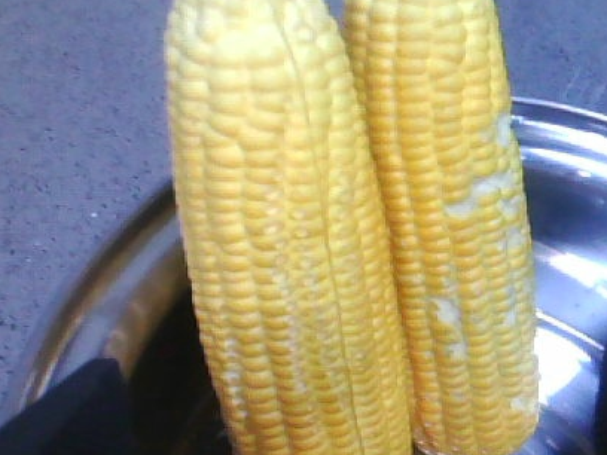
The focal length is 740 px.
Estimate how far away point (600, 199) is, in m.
0.241
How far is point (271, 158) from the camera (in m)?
0.148
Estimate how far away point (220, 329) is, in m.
0.170
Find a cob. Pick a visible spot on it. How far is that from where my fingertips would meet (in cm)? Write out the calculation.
Where the fingertips would meet: at (363, 397), depth ≈ 12.0 cm
Cob: at (283, 225), depth ≈ 15.5 cm
Ahead = object depth - fingertip depth = 15.5 - 12.0 = 3.5 cm
Right of the fingertips ≈ -1.7 cm
Down from the fingertips ≈ -2.8 cm
Straight-line distance = sqrt(ahead^2 + right^2 + down^2) = sqrt(3.5^2 + (-1.7)^2 + (-2.8)^2) = 4.8 cm
